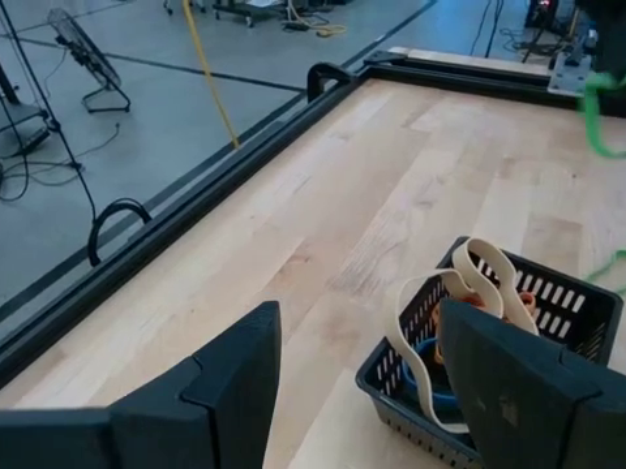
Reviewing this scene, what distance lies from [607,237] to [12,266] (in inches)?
74.02

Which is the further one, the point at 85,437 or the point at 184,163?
the point at 184,163

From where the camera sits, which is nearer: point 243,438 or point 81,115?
point 243,438

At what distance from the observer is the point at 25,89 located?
2.879 metres

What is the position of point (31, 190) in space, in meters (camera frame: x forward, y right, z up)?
(2.018, -1.343, 0.209)

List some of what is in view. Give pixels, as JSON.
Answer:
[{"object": "tan band", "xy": [455, 282]}]

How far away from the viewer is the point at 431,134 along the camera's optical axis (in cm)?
54.4

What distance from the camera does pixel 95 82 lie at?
3.106 m

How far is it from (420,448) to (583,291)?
147 millimetres

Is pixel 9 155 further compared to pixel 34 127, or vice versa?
pixel 34 127

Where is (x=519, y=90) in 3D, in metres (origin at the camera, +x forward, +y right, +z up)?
(0.608, 0.300, 0.209)

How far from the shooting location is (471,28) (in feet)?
12.345

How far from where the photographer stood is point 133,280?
14.20 inches

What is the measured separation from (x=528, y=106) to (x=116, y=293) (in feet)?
1.912

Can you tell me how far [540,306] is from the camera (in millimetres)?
293

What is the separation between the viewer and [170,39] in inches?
150.51

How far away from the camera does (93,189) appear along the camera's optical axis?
2.002 m

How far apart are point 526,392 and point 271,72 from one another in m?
3.314
